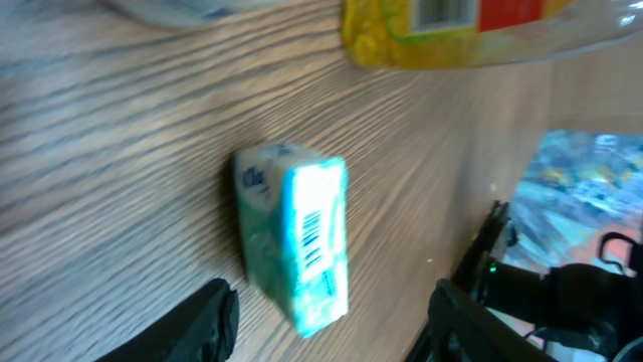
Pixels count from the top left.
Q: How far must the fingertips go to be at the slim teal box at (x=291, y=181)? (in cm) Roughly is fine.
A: 4
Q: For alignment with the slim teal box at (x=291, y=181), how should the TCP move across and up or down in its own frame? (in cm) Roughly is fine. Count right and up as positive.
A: [-1, 2]
